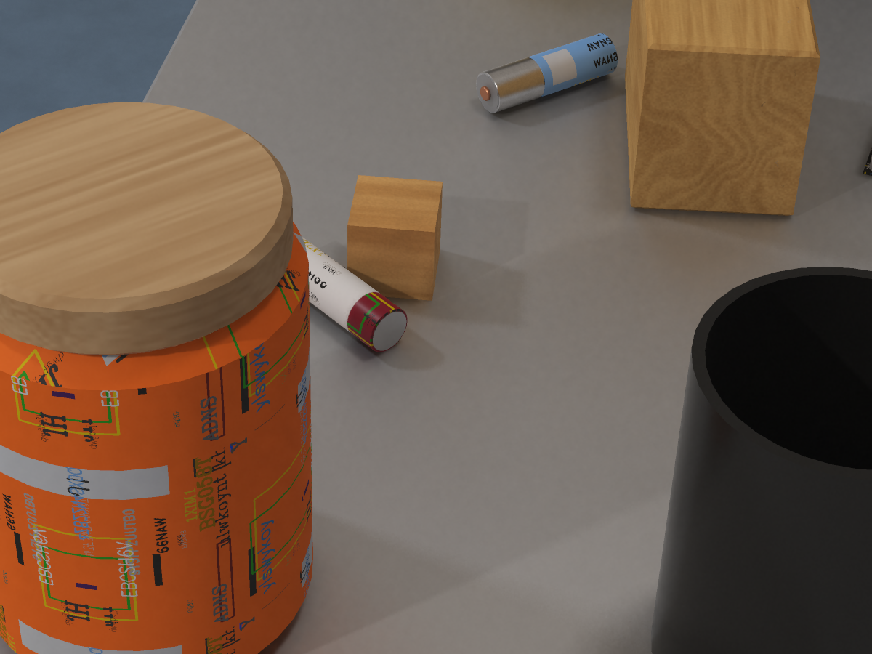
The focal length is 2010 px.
Going straight from the battery seen at (x=353, y=302) to the jar seen at (x=150, y=386) covers 17 cm.
Between the battery seen at (x=353, y=302) and the jar seen at (x=150, y=386), the nearer to the camera turns out to be the jar.
A straight line from the cube seen at (x=395, y=235) to the spot at pixel (x=285, y=535) would be 14 cm long.
The spot at pixel (x=695, y=495) sits 44 cm from the camera.
The spot at pixel (x=825, y=437) and the spot at pixel (x=695, y=509) sit about 6 cm from each other.
The vector from the spot at pixel (x=121, y=601) to the spot at pixel (x=818, y=199) has a length of 29 cm.
Looking at the cube seen at (x=395, y=235) and the spot at pixel (x=684, y=551), what sits nearer the lens is the spot at pixel (x=684, y=551).
Of the spot at pixel (x=818, y=199) and the spot at pixel (x=121, y=601), the one sitting further away is the spot at pixel (x=818, y=199).
